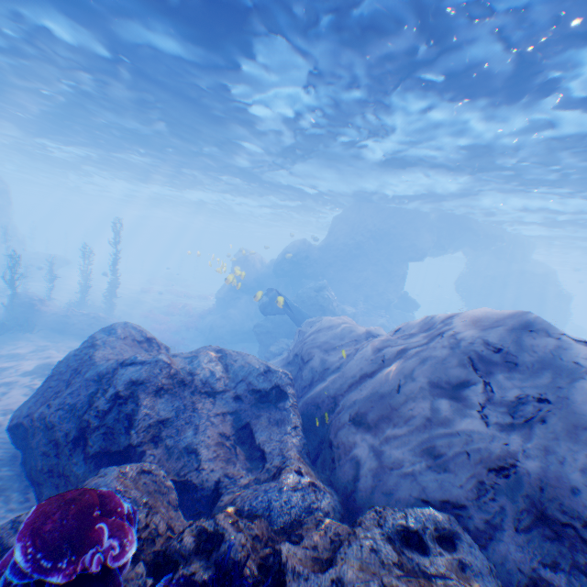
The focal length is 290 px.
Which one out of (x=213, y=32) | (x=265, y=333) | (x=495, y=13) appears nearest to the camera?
(x=495, y=13)

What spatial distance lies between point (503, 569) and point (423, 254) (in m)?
26.9

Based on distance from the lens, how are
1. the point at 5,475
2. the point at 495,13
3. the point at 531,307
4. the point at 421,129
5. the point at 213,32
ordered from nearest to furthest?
the point at 5,475
the point at 495,13
the point at 213,32
the point at 421,129
the point at 531,307

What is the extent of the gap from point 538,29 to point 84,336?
2435 centimetres

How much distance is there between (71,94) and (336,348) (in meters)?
18.3

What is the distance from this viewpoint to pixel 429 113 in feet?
38.2

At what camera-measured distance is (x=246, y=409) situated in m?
6.07

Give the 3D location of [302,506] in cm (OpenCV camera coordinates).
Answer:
(10, 245, 337)

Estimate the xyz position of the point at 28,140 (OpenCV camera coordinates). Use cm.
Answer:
(-2189, -1263, 2428)

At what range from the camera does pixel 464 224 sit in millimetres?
26641

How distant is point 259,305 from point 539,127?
621 inches

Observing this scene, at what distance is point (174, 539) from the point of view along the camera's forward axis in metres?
2.89

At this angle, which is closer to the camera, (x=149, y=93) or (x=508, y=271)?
(x=149, y=93)

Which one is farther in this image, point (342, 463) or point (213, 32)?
point (213, 32)

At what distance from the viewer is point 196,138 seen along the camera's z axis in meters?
18.0

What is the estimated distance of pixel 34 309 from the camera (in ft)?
59.1

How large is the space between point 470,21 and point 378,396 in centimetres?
952

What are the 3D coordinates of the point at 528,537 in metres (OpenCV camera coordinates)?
(2.31, 2.39, 2.88)

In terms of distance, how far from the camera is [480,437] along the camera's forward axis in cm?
357

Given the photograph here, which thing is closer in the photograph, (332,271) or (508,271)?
(332,271)

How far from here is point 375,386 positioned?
521 centimetres

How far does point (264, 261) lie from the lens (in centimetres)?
2997

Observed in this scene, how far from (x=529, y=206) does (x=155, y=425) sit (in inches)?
1038
